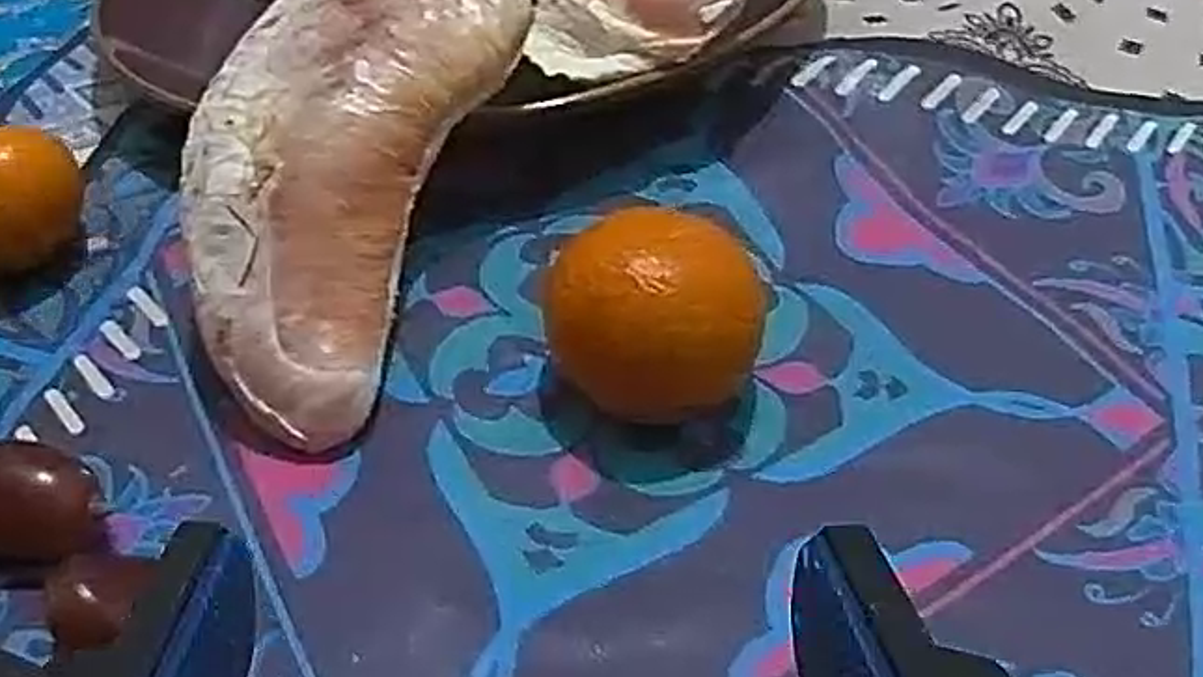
To move the dark brown fruit at (25, 504) farther from the middle of the picture, which way would it have to go, right or left?
a. right
b. left
Answer:
b.
Pushing the small orange at (657, 303) over toward the dark brown fruit at (25, 504): left or right, camera view?
a. left
b. right
Answer:
a.
